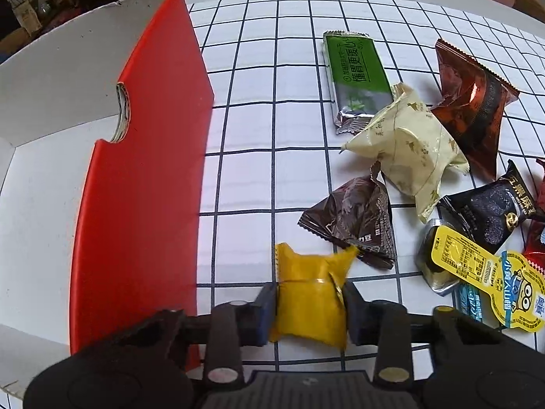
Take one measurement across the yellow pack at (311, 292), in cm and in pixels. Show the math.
True size ≈ 4.1 cm
Edges: (306, 338), (316, 255)
Size in pixels = √((316 − 306)² + (338 − 255)²) = 84 px
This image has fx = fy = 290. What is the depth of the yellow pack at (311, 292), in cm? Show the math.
Distance = focal length × true size / size in pixels = 290 × 4.1 / 84 = 14.2 cm
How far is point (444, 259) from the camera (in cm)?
15.4
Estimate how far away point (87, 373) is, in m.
0.049
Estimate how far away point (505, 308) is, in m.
0.152
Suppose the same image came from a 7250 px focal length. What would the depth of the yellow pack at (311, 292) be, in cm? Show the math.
Distance = focal length × true size / size in pixels = 7250 × 4.1 / 84 = 353.9 cm
